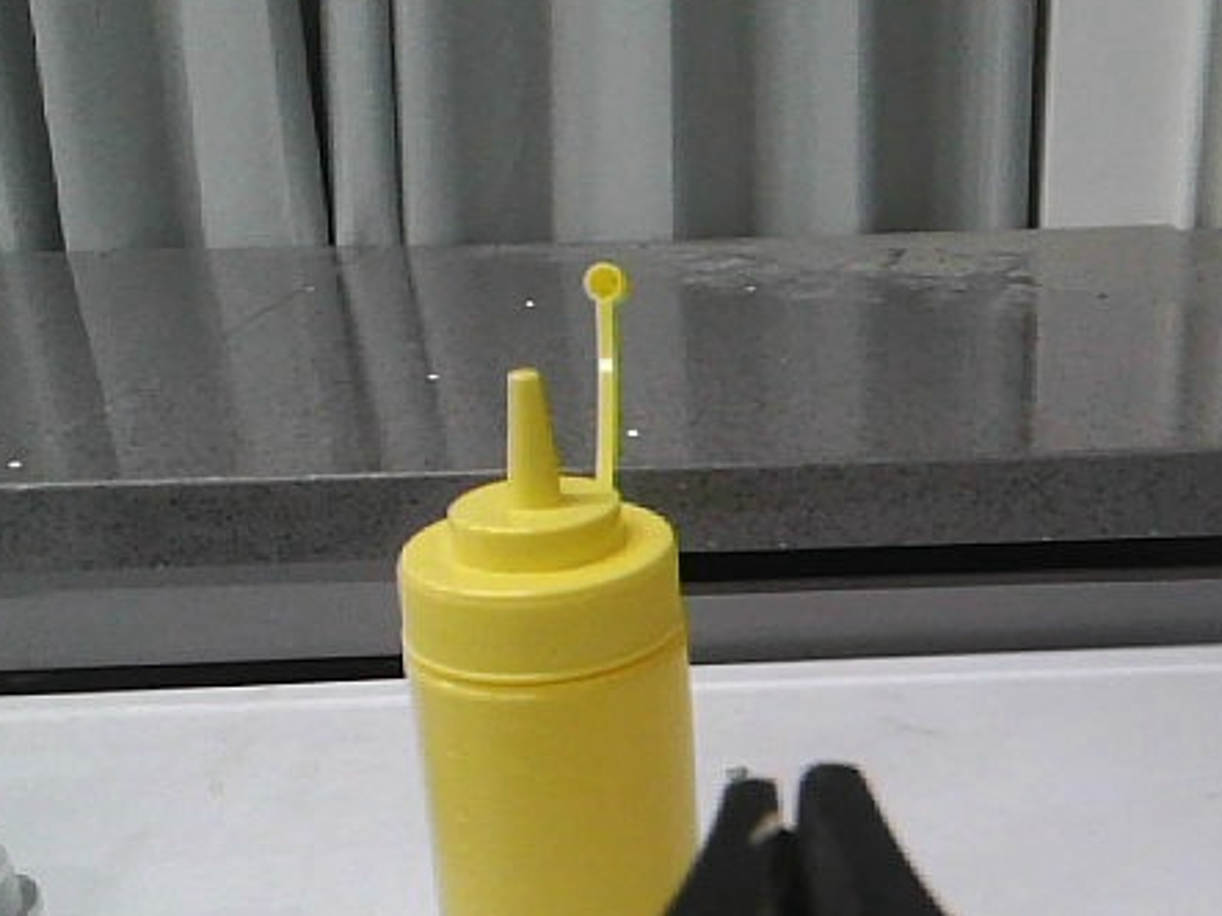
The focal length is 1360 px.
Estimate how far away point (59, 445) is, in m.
0.615
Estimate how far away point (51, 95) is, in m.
1.096
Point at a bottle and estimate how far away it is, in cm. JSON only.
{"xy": [544, 644], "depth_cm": 28.3}
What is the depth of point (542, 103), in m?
1.165
